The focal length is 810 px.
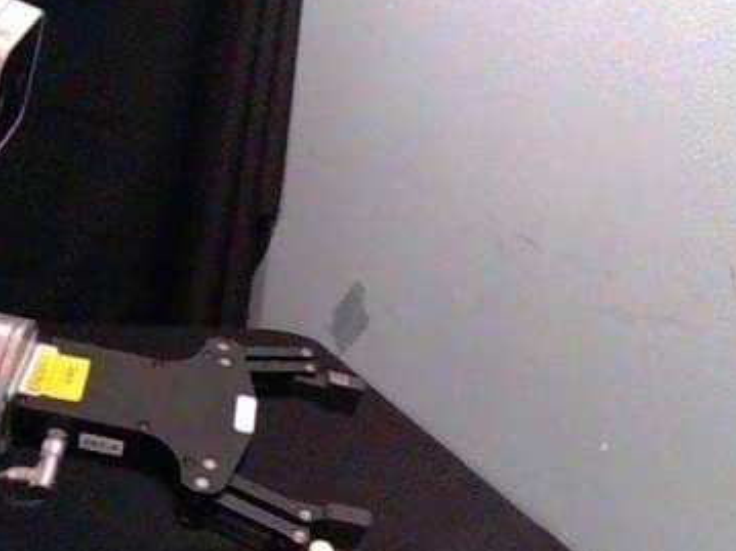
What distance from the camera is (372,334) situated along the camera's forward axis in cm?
78.4

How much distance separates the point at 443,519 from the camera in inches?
21.64

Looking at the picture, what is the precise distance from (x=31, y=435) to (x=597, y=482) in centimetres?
37.4

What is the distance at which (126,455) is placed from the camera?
31.3 cm

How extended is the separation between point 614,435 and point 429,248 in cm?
24.4

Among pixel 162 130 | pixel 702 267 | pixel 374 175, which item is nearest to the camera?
pixel 702 267

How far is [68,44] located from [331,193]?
323 millimetres

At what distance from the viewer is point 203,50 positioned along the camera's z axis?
3.058 ft

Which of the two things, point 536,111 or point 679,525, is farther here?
point 536,111

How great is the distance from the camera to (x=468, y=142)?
26.39 inches

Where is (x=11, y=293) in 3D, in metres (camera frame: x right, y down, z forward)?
(-0.408, 0.020, 0.888)

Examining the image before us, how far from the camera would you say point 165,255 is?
97.5 cm

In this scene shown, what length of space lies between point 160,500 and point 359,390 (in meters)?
0.204

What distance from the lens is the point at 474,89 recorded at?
0.668 meters

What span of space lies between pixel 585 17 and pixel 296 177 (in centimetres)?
43.7

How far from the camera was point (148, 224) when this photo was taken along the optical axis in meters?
0.953

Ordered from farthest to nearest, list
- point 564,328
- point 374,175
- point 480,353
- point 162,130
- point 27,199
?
1. point 162,130
2. point 27,199
3. point 374,175
4. point 480,353
5. point 564,328

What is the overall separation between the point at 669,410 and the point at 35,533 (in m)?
0.381

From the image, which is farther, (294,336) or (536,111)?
(294,336)

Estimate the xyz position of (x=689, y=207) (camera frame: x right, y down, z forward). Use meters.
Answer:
(0.185, -0.038, 0.493)

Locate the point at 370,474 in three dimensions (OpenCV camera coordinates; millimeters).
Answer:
(1, 148, 595)

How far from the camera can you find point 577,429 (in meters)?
0.556

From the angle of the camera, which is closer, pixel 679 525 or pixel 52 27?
pixel 679 525
